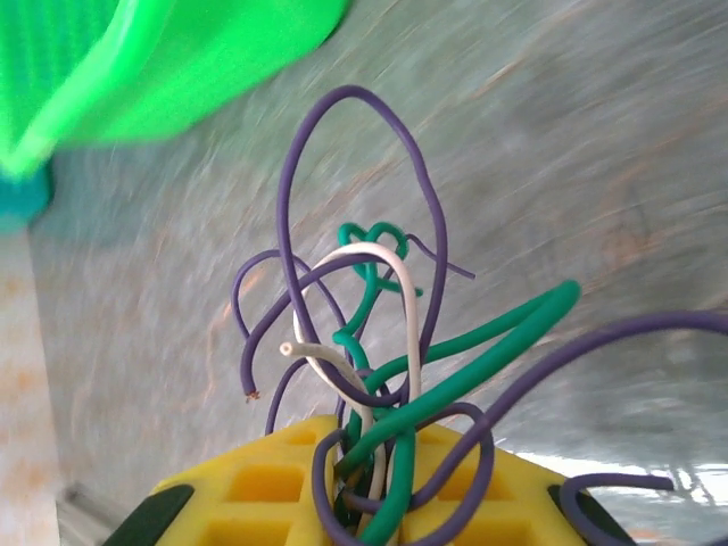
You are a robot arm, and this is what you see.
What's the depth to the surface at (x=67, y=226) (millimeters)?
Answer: 506 mm
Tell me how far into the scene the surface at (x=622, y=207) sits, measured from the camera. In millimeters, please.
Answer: 130 mm
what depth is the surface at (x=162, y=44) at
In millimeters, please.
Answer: 151 mm
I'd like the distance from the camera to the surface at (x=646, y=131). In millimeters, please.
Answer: 125 mm
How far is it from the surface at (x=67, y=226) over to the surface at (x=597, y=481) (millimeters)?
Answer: 568 mm
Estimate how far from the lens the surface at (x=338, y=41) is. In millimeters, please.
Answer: 201 mm
